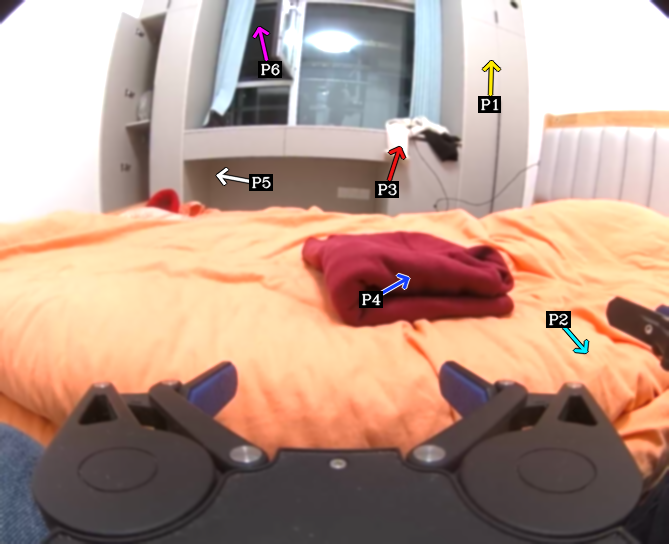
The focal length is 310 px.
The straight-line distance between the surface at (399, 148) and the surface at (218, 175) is 1.48 meters.
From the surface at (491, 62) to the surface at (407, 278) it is 2.29 meters.
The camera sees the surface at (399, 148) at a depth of 1.75 meters.
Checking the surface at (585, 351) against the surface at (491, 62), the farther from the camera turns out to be the surface at (491, 62).
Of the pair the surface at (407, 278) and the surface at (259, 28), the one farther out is the surface at (259, 28).
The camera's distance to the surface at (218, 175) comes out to 2.32 meters.
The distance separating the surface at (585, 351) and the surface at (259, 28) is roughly 3.02 meters.
